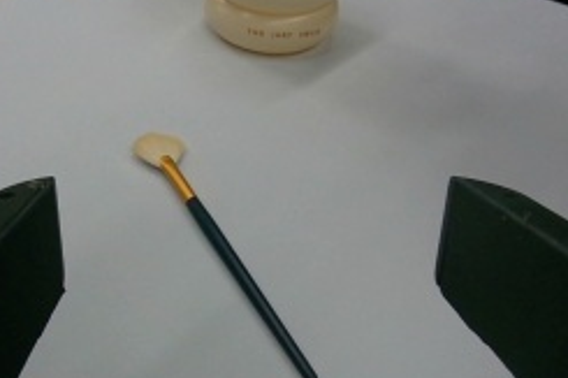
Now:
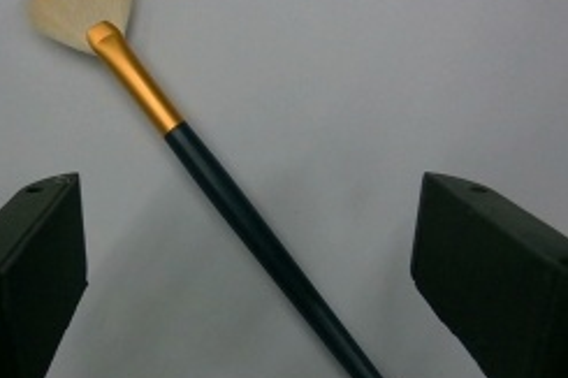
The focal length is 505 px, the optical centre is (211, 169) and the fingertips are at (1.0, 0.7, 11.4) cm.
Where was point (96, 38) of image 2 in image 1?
[163, 160]
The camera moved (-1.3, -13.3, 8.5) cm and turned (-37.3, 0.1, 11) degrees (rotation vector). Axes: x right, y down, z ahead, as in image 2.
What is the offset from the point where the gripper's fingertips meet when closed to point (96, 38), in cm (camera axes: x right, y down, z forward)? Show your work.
In image 1: (163, 160)
Lens distortion: small
Corrected for the turn = (163, 160) rotated by (37.3, -0.1, -11) degrees = (110, -213)
Shift in y = -213 − 38 = -251 px
Pixels from centre = -213 − 169 = -382 px
Depth = (focal length × move down − pixels from centre × move ahead) / shift = (505 × (-13.3) − (-382) × 8.5) / (-251) = (-6716.5 − (-3247)) / (-251) = -3469.5 / (-251) = 13.8 cm
Right of the camera = (x − centre x) × depth / focal length = (96 − 211) × 13.8 / 505 = -3.1 cm
Down from the camera = (y − centre y) × depth / focal length = (38 − 169) × 13.8 / 505 = -3.6 cm
From the fingertips = (right, down, depth) − fingertips = (-3.1, -3.6, 13.8) − (1.0, 0.7, 11.4) = (-4.1, -4.3, 2.4) cm
Is that point where the fingertips would close? no
